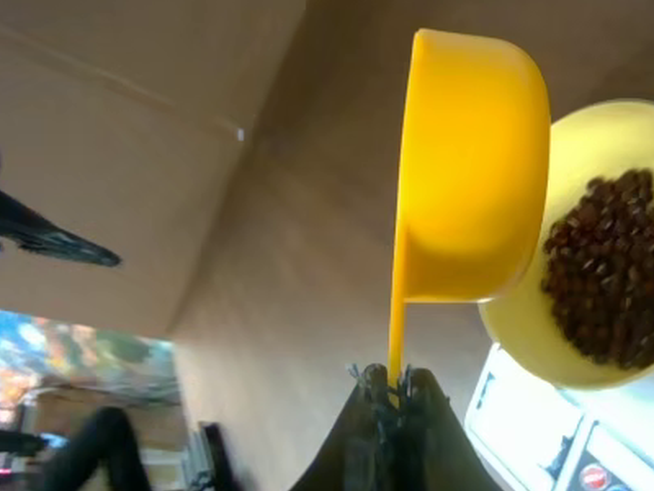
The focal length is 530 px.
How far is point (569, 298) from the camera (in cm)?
25.2
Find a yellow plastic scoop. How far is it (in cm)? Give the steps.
Location: (473, 153)
Edges: (398, 205), (542, 215)
Size in the image = √((542 - 398)² + (215 - 205)²) = 144 px
Actual size ≈ 3.1 cm
Depth = focal length · actual size / size in the image = 530 · 3.1 / 144 = 11.4 cm
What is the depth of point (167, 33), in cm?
85.6
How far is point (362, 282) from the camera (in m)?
0.497
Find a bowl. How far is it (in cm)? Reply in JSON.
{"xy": [618, 136], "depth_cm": 23.7}
